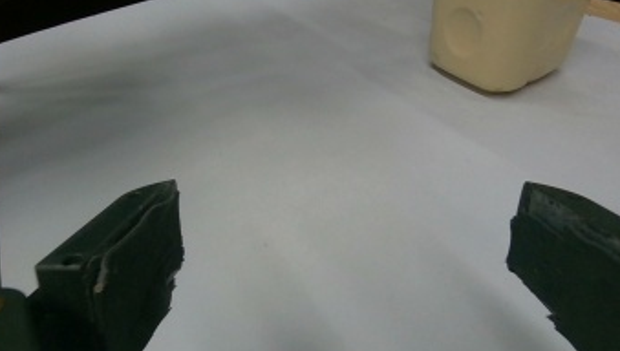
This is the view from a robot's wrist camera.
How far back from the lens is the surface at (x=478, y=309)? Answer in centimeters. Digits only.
17.4
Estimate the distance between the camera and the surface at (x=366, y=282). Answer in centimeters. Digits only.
18.9
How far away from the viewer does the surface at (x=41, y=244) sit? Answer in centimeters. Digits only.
22.7
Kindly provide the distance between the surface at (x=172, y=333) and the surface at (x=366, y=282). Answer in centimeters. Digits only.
9.3
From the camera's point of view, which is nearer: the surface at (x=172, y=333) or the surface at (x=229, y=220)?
surface at (x=172, y=333)
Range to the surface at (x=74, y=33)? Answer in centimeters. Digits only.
46.6
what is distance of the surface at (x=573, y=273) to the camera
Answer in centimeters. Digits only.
7.6
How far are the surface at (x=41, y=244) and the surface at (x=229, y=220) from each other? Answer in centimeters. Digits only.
11.1
